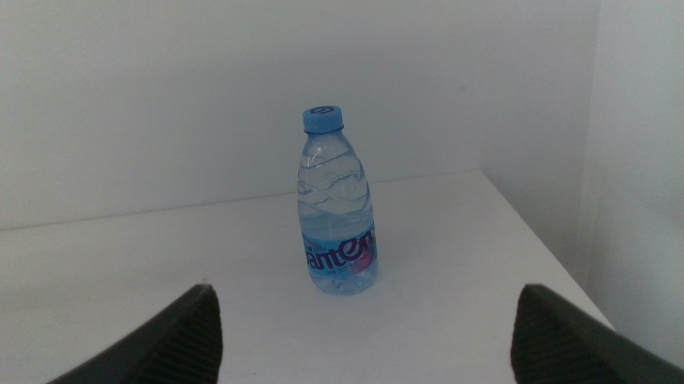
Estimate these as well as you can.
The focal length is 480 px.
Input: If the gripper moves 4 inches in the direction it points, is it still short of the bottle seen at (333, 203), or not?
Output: yes
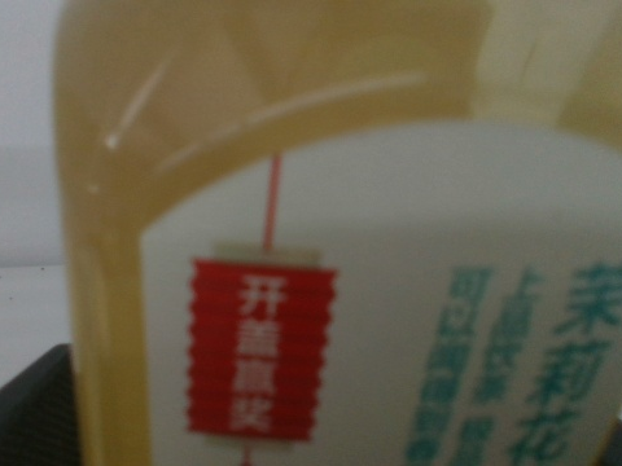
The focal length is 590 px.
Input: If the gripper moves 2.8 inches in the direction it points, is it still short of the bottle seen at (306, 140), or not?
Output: yes
